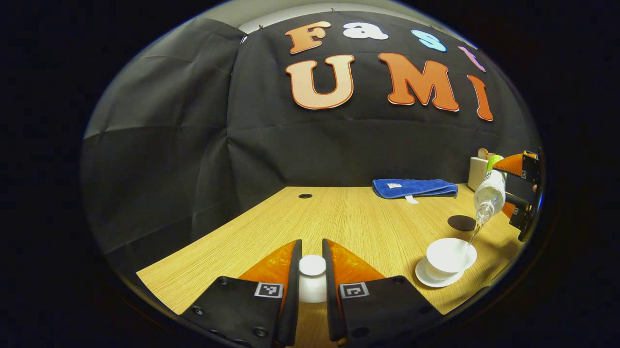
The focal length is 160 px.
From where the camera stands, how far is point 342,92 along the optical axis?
0.573 metres

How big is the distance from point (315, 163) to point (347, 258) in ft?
2.076

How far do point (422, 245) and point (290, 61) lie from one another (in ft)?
3.069

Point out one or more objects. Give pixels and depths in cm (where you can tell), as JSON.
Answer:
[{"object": "open teacup", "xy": [450, 255]}, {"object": "desk", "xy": [348, 217], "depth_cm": 42.5}, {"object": "lid", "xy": [313, 278], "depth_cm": 8.7}]

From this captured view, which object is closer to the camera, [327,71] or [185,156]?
[185,156]

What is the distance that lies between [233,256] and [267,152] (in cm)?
58.3

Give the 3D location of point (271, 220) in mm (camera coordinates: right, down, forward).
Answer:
(-109, 140, 415)

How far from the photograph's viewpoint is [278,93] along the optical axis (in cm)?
62.1

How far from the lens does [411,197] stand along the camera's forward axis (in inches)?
19.70

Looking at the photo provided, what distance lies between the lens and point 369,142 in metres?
0.619

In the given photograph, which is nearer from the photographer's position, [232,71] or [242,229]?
[242,229]

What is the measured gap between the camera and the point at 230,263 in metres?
0.210

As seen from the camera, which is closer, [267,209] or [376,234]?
[376,234]

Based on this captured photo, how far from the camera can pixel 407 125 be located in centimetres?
52.7

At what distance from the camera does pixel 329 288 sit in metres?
0.069

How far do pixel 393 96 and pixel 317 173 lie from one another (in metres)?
0.544

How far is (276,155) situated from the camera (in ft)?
2.380

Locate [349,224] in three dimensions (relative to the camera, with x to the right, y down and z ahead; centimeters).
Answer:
(10.5, 14.4, 38.1)
